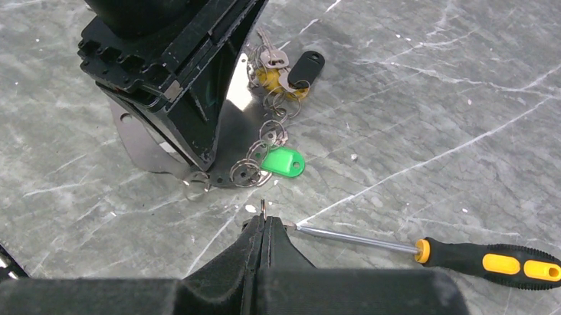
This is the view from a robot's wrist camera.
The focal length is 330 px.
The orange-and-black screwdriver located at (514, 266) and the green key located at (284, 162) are 0.18 m apart.
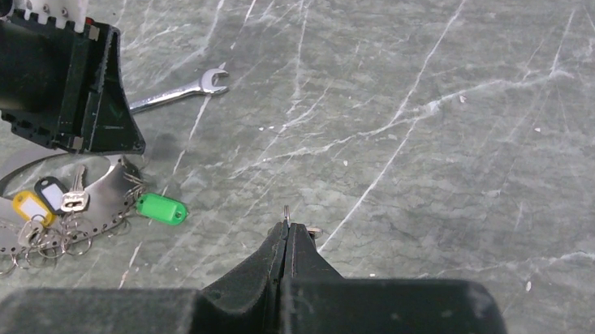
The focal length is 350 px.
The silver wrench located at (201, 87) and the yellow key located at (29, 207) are 0.21 m apart.
